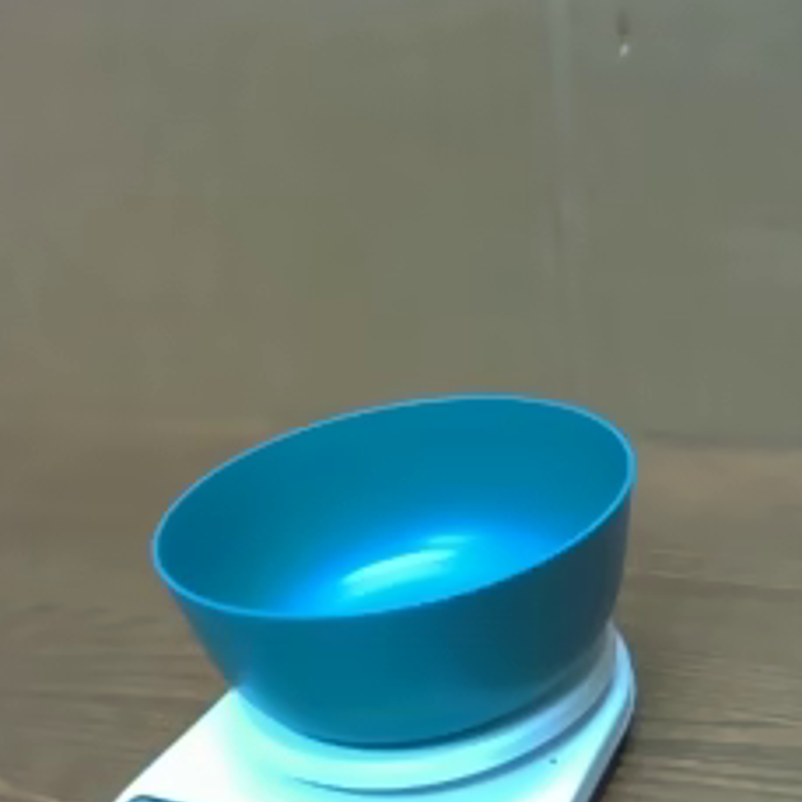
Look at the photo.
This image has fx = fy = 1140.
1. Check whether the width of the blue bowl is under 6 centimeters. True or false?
False
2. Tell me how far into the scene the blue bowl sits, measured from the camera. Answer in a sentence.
The depth is 47.3 centimeters.
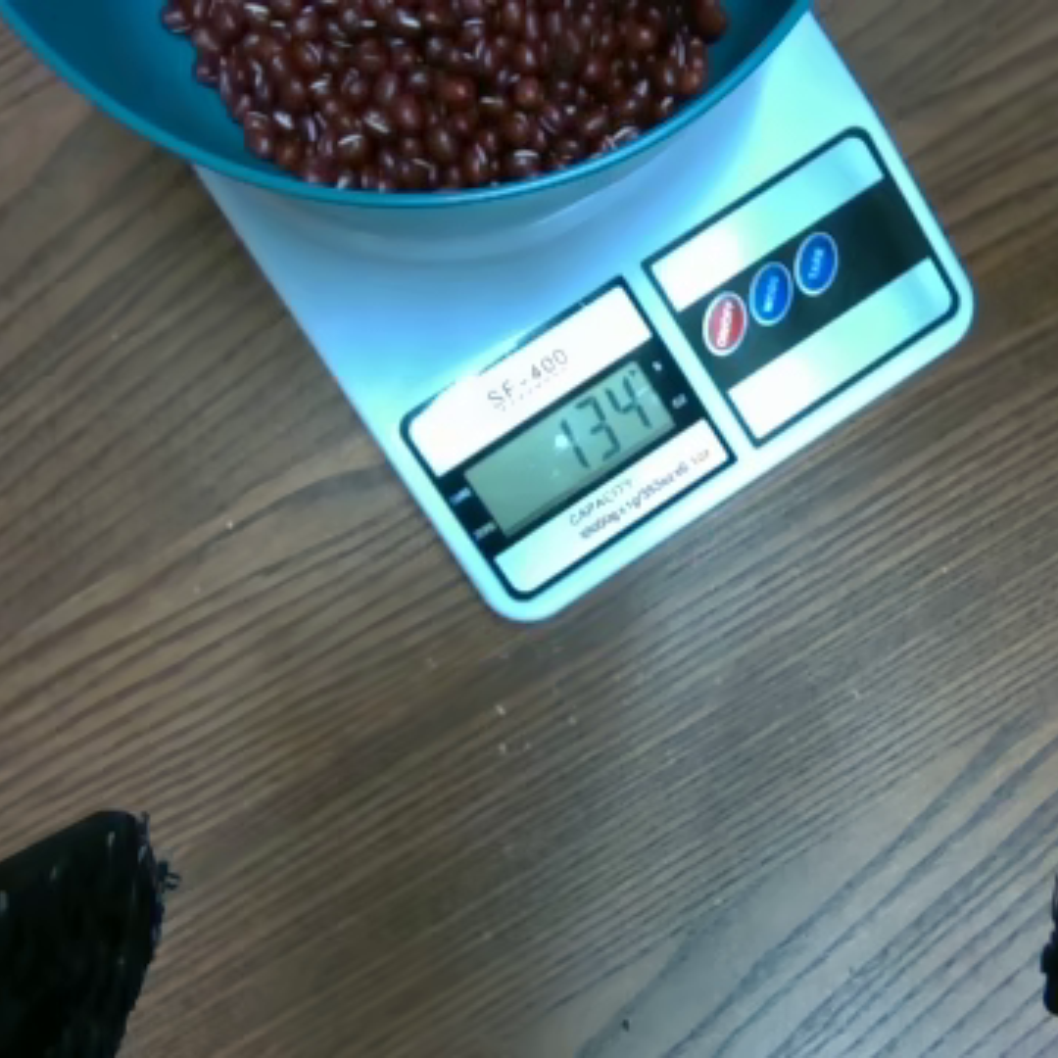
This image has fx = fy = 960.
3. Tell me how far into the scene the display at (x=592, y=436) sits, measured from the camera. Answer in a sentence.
The depth is 24.8 centimeters.
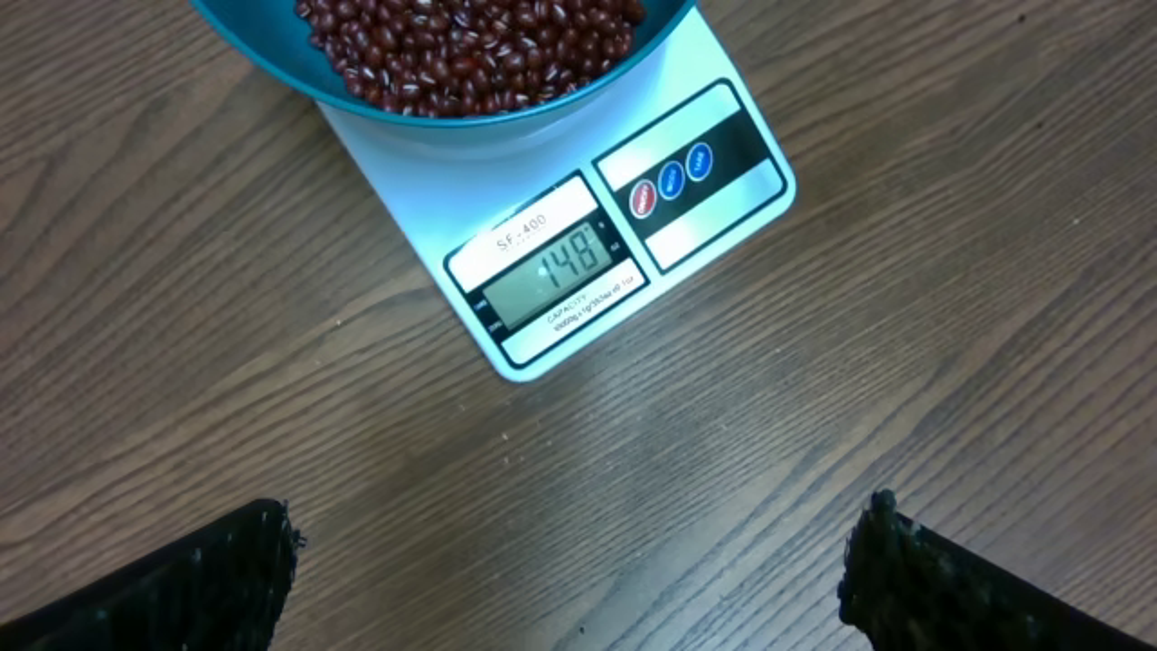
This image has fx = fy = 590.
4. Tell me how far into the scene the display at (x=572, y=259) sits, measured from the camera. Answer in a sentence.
The depth is 24.7 centimeters.
